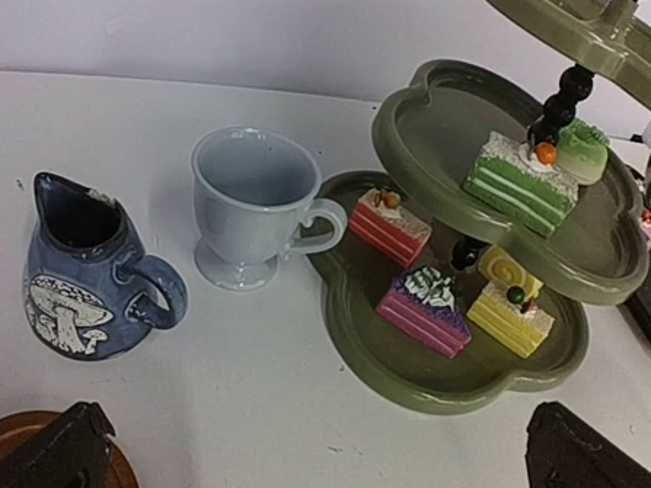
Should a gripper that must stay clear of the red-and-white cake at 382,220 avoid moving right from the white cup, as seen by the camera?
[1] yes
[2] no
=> [1]
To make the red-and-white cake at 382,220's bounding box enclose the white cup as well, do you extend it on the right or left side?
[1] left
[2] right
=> [1]
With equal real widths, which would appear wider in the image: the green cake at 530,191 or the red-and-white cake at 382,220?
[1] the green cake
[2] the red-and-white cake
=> [1]
